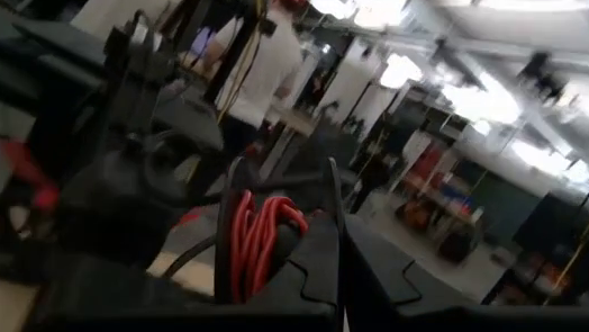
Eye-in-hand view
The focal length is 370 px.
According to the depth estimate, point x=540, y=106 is 4.65 m from the camera.
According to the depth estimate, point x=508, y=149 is 4.85 m from the camera.
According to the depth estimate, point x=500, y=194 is 4.90 m from the camera.
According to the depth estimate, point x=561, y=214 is 2.21 m from the camera.
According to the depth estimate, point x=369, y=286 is 0.07 m from the camera.
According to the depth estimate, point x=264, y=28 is 1.22 m from the camera.
